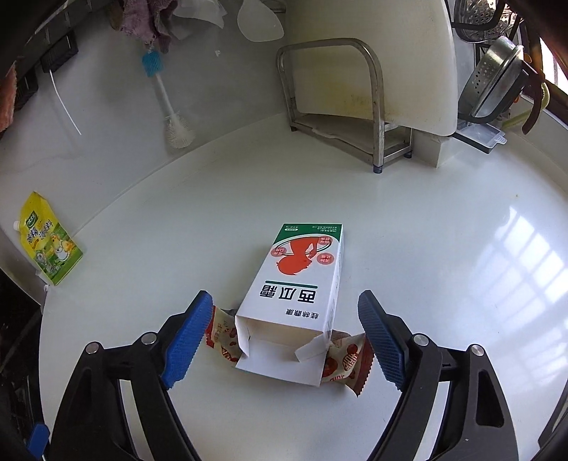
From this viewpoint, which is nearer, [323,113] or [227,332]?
[227,332]

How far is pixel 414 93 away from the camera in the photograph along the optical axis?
14.5 centimetres

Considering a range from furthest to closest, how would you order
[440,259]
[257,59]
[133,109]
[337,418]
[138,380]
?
[257,59]
[133,109]
[440,259]
[337,418]
[138,380]

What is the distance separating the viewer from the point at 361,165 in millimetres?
269

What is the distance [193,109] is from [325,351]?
1.224 ft

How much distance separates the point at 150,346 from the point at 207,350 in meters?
0.10

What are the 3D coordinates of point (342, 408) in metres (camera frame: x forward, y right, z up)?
(0.108, 0.037, -0.109)

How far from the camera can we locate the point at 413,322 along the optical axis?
0.442 ft

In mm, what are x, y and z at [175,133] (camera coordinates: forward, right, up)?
(292, -180, 177)

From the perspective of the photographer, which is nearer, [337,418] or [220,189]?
[337,418]

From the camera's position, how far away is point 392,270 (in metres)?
0.17

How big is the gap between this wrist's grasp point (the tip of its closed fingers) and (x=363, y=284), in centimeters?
7.1

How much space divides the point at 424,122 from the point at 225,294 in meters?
0.25

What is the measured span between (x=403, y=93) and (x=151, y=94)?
1.136 feet

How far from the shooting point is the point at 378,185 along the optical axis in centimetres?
23.6

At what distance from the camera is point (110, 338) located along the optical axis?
0.560 feet

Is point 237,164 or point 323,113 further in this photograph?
point 237,164

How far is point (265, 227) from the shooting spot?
0.749 feet

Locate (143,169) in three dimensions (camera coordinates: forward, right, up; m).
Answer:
(0.307, -0.247, 0.126)

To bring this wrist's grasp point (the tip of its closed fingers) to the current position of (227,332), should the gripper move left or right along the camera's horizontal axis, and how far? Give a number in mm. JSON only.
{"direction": "left", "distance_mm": 38}

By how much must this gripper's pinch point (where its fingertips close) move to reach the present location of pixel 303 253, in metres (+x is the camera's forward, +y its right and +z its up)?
(0.023, 0.011, 0.029)

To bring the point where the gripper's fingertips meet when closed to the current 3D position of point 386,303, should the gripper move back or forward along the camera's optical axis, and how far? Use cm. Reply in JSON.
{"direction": "forward", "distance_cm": 2.1}

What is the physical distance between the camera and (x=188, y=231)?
9.98 inches

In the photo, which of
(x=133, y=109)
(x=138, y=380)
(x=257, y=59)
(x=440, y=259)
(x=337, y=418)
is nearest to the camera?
(x=138, y=380)

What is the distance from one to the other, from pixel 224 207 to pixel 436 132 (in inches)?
10.13

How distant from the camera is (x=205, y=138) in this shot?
0.33 meters

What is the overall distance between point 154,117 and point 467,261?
17.84 inches
